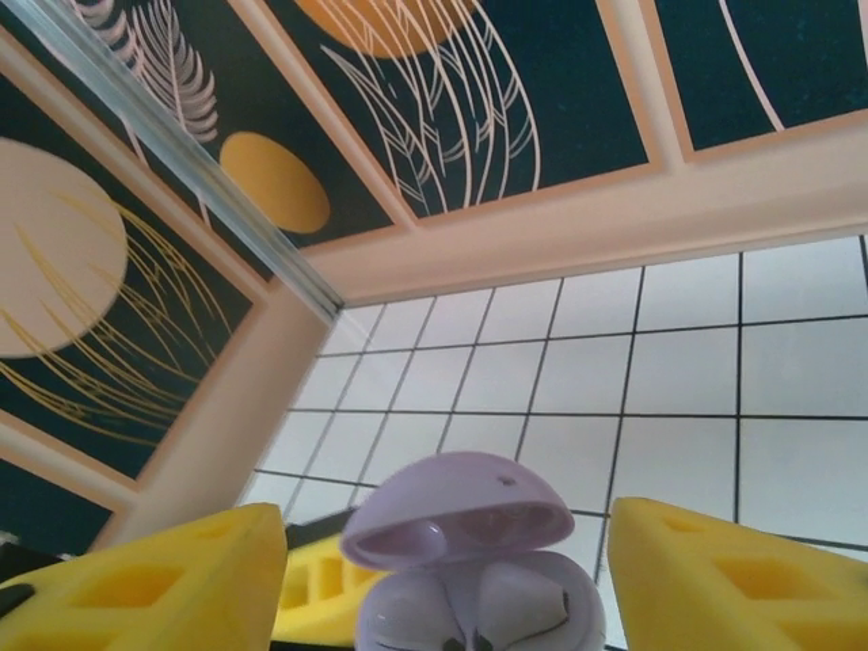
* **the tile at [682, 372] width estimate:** 9.3 centimeters
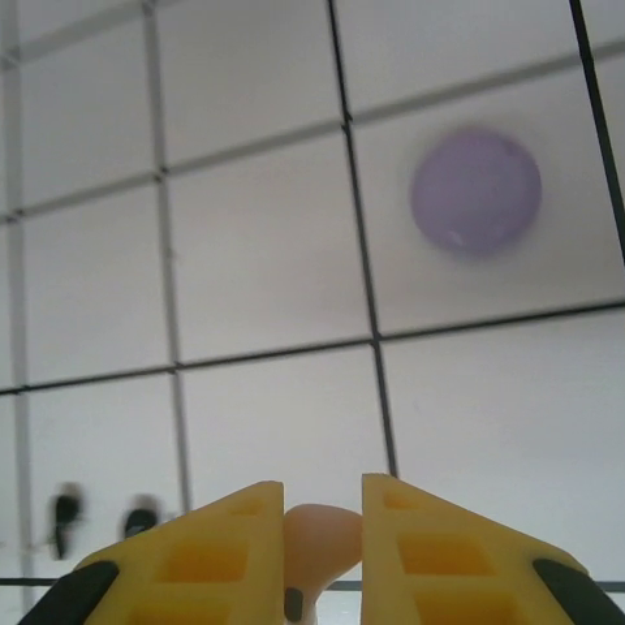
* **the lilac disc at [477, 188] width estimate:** 4.9 centimeters
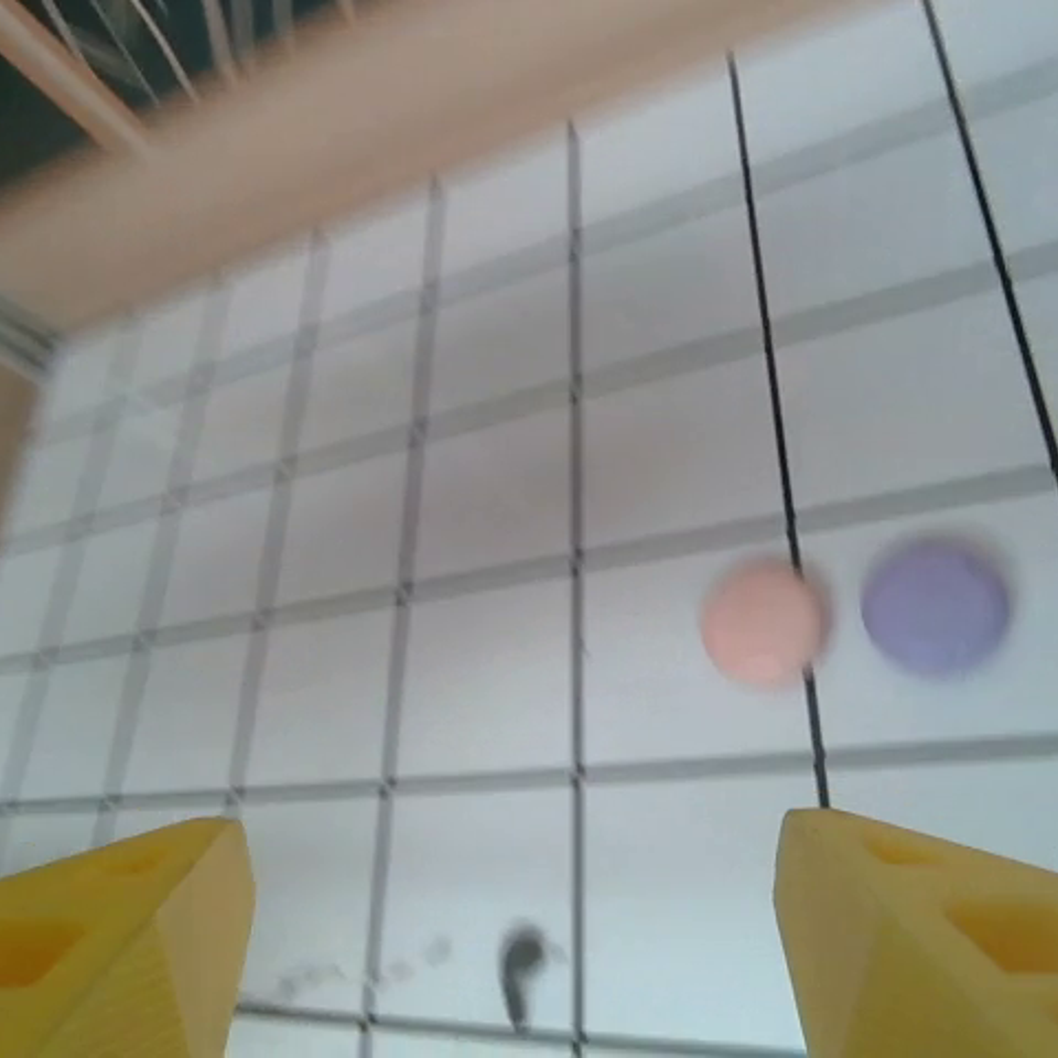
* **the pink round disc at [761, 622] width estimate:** 4.7 centimeters
